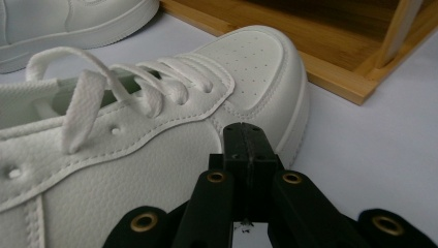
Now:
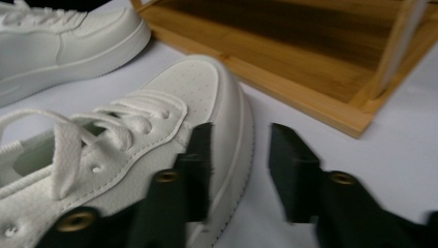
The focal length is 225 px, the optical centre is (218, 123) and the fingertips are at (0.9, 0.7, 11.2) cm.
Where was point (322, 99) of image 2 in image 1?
[328, 67]
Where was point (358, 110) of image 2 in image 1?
[363, 77]
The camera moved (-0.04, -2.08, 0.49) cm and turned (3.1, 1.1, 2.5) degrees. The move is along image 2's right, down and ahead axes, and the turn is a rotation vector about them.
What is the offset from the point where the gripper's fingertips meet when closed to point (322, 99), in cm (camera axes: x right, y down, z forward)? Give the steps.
In image 1: (328, 67)
Lens distortion: small
Without the rotation = (328, 67) rotated by (-3.1, -1.1, -2.5) degrees = (319, 76)
Disparity in y = 76 - 99 = -23 px
Pixels from centre = 76 - 123 = -47 px
Depth = (focal length × move down - pixels from centre × move ahead) / disparity = (225 × (-2.08) - (-47) × 0.49) / (-23) = (-468 - (-23.03)) / (-23) = -444.97 / (-23) = 19.3 cm
Right of the camera = (x - centre x) × depth / focal length = (322 - 218) × 19.3 / 225 = 8.9 cm
Down from the camera = (y - centre y) × depth / focal length = (99 - 123) × 19.3 / 225 = -2.1 cm
From the fingertips = (right, down, depth) - fingertips = (8.9, -2.1, 19.3) - (0.9, 0.7, 11.2) = (8.0, -2.8, 8.1) cm
Would closing now pinch that exact spot? no
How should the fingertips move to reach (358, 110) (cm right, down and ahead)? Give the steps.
In image 1: (363, 77)
Lens distortion: small
Without the rotation = (363, 77) rotated by (-3.1, -1.1, -2.5) degrees = (354, 84)
Disparity in y = 84 - 110 = -26 px
Pixels from centre = 84 - 123 = -39 px
Depth = (focal length × move down - pixels from centre × move ahead) / disparity = (225 × (-2.08) - (-39) × 0.49) / (-26) = (-468 - (-19.11)) / (-26) = -448.89 / (-26) = 17.3 cm
Right of the camera ≈ 10.9 cm
Down from the camera ≈ -1.1 cm
From the fingertips = (right, down, depth) - fingertips = (10.9, -1.1, 17.3) - (0.9, 0.7, 11.2) = (10.0, -1.8, 6.1) cm
Would closing now pinch that exact spot? no
